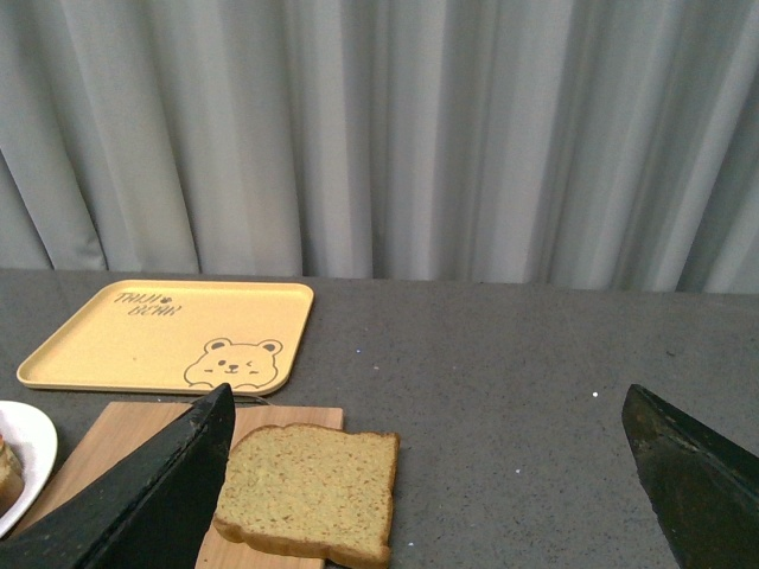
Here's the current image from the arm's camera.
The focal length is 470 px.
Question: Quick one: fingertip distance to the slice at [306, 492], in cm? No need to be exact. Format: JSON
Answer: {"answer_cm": 31}

